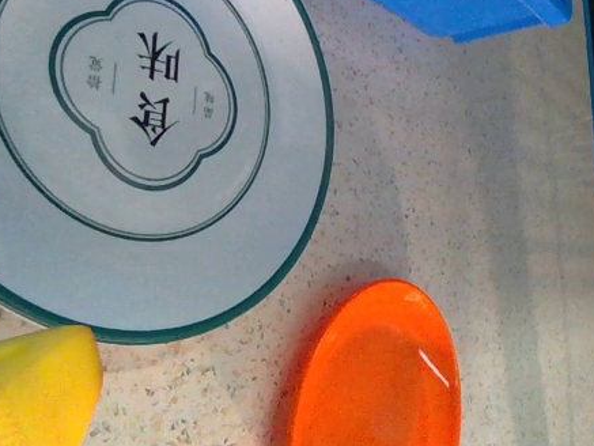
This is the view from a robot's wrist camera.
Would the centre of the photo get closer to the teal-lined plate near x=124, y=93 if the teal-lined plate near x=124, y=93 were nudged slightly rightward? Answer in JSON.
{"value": "yes"}

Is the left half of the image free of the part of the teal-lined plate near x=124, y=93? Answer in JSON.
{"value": "no"}

